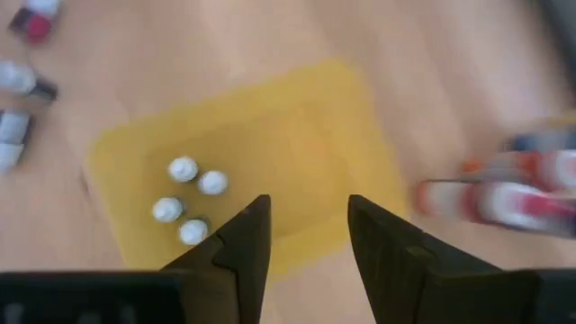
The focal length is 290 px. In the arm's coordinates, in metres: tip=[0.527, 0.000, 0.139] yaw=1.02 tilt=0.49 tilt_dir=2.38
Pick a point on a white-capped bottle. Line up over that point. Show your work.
White-capped bottle: at (183, 167)
Going straight down, the gripper lands at: (279, 202)
Offset right in the picture ≈ -0.075 m
Offset up in the picture ≈ 0.026 m
Picture right, in the arm's axes = (cos(yaw), sin(yaw)) = (cos(1.02), sin(1.02)) = (0.523, 0.852)
Picture up, in the arm's axes = (-sin(yaw), cos(yaw)) = (-0.852, 0.523)
Move = offset right · picture right + offset up · picture up = -0.075 · (0.523, 0.852) + 0.026 · (-0.852, 0.523) = (-0.061, -0.050) m
Target = tip + move = (0.527, 0.000) + (-0.061, -0.050) = (0.466, -0.050) m
Length of the move = √((-0.061)² + (-0.050)²) = 0.079 m
Lined up before moving (within 0.02 m)? 0.079 ≥ 0.02, so no
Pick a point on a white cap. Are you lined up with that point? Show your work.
White cap: at (194, 228)
Going straight down, the gripper lands at: (279, 202)
Offset right in the picture ≈ -0.064 m
Offset up in the picture ≈ -0.017 m
Picture right, in the arm's axes = (cos(yaw), sin(yaw)) = (cos(1.02), sin(1.02)) = (0.523, 0.852)
Picture up, in the arm's axes = (-sin(yaw), cos(yaw)) = (-0.852, 0.523)
Move = offset right · picture right + offset up · picture up = -0.064 · (0.523, 0.852) + (-0.017) · (-0.852, 0.523) = (-0.019, -0.063) m
Target = tip + move = (0.527, 0.000) + (-0.019, -0.063) = (0.508, -0.063) m
Length of the move = √((-0.019)² + (-0.063)²) = 0.066 m
Lined up (within 0.02 m)? 0.066 ≥ 0.02, so no
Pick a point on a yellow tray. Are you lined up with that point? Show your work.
Yellow tray: at (286, 133)
Going straight down, the gripper lands at: (279, 202)
Offset right in the picture ≈ 0.005 m
Offset up in the picture ≈ 0.062 m
Picture right, in the arm's axes = (cos(yaw), sin(yaw)) = (cos(1.02), sin(1.02)) = (0.523, 0.852)
Picture up, in the arm's axes = (-sin(yaw), cos(yaw)) = (-0.852, 0.523)
Move = offset right · picture right + offset up · picture up = 0.005 · (0.523, 0.852) + 0.062 · (-0.852, 0.523) = (-0.050, 0.037) m
Target = tip + move = (0.527, 0.000) + (-0.050, 0.037) = (0.477, 0.037) m
Length of the move = √((-0.050)² + 0.037²) = 0.062 m
Lined up (within 0.02 m)? 0.062 ≥ 0.02, so no
